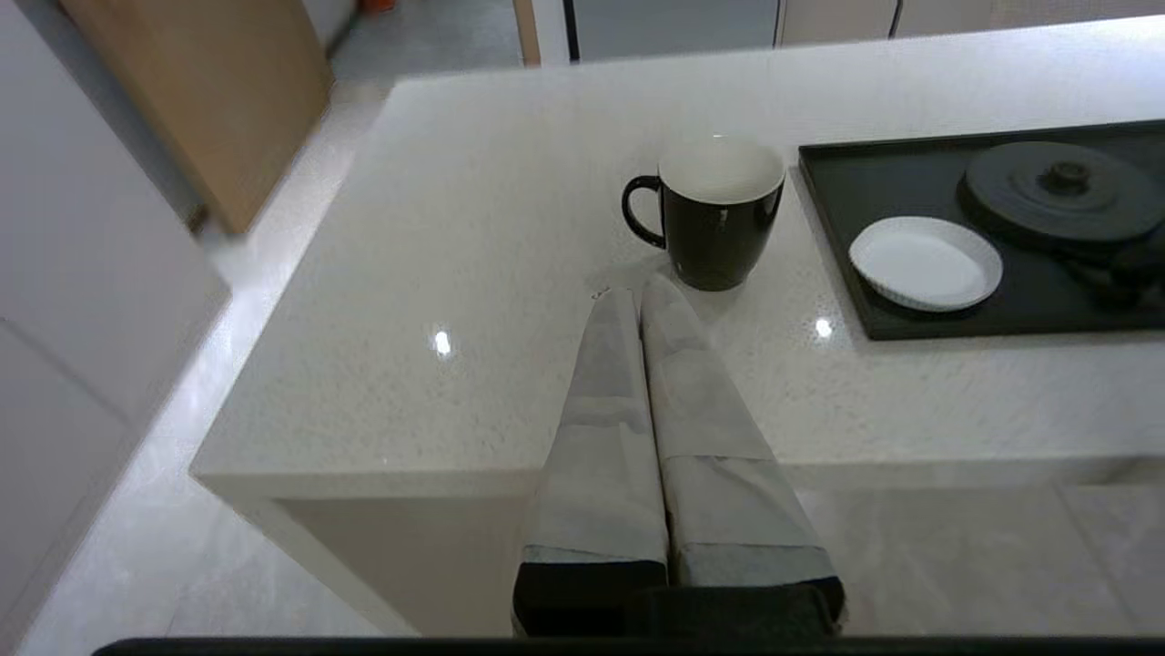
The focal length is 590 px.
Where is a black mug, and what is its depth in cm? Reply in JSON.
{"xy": [717, 183], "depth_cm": 46.6}
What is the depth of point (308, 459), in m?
0.416
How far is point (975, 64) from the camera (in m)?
0.687
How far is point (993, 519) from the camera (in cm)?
116.7
